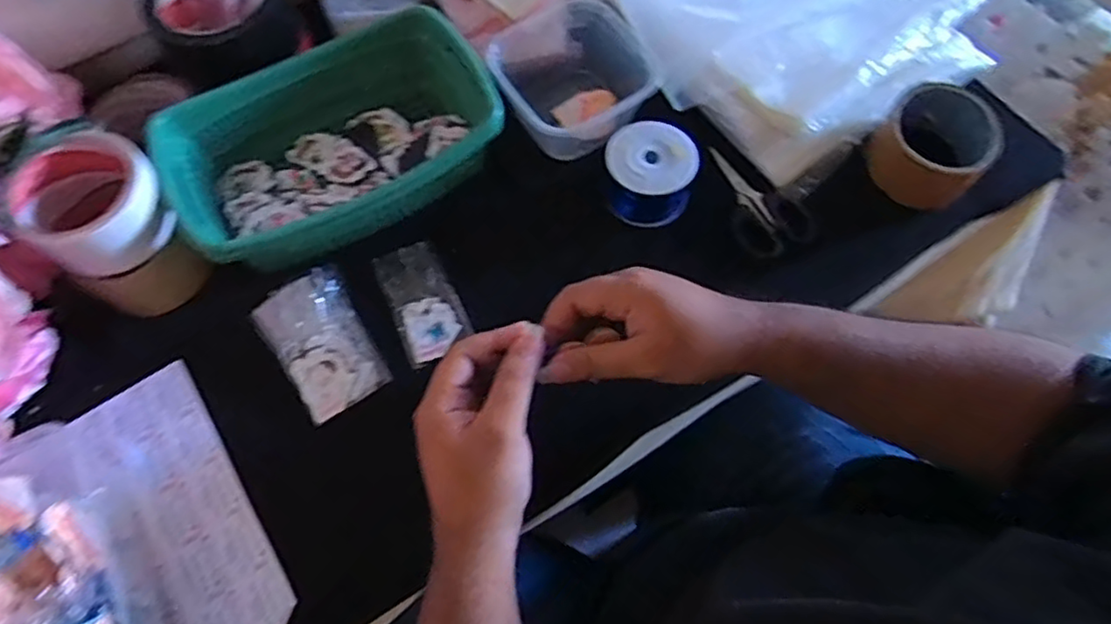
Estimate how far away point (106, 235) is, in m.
0.435
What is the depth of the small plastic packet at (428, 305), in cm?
50.7
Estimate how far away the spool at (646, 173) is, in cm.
52.0
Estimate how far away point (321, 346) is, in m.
0.476
